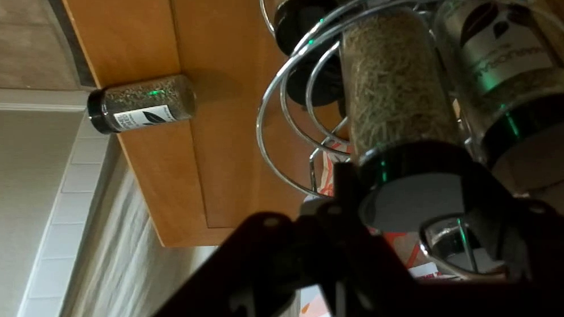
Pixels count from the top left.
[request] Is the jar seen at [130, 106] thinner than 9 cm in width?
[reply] Yes.
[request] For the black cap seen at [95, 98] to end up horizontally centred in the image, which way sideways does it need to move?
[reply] Right.
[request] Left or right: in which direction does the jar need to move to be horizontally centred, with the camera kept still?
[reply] Right.
